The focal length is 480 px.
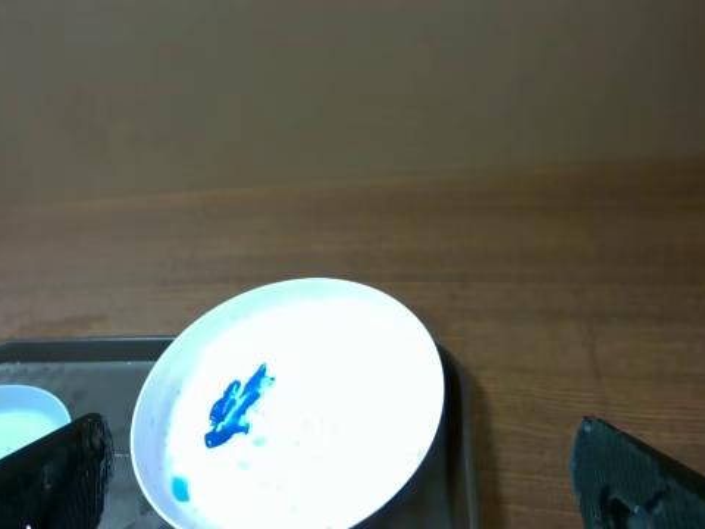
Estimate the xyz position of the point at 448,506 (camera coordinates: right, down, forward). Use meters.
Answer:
(0.048, 0.120, 0.237)

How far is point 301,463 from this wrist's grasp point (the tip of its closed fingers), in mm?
183

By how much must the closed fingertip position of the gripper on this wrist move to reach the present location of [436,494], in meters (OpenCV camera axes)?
(0.045, 0.082, 0.148)

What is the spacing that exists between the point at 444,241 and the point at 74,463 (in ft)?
1.32

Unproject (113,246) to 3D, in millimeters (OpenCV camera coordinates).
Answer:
(-281, -22, 553)

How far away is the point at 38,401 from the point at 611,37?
0.60m

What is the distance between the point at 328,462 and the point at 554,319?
0.626 ft

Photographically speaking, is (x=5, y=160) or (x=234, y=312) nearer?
(x=234, y=312)

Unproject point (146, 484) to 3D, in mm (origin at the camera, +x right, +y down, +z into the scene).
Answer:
(-108, 114, 245)

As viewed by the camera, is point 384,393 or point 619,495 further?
point 384,393

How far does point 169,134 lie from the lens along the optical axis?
620 millimetres

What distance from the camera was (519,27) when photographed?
49.2 cm

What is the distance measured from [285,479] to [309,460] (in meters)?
0.02

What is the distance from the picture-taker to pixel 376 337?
31.7 centimetres

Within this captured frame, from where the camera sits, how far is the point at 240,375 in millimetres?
312

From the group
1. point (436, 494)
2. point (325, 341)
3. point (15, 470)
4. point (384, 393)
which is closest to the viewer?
point (15, 470)

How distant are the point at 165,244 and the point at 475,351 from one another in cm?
37.3

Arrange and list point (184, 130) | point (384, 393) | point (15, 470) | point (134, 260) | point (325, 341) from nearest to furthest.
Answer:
point (15, 470)
point (384, 393)
point (325, 341)
point (134, 260)
point (184, 130)

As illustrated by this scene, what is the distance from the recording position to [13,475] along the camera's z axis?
0.219 ft

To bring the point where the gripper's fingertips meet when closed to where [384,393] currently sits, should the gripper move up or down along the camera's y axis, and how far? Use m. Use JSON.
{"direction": "down", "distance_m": 0.043}

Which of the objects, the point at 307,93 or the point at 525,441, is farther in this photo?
the point at 307,93

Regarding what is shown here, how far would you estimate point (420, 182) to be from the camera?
57.5cm

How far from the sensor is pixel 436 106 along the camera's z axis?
1.803 ft

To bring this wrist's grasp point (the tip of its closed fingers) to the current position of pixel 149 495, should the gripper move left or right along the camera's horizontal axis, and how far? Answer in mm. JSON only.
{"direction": "left", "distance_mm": 101}

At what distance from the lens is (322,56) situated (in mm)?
537

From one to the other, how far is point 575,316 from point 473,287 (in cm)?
7.8

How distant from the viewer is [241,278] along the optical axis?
17.72 inches
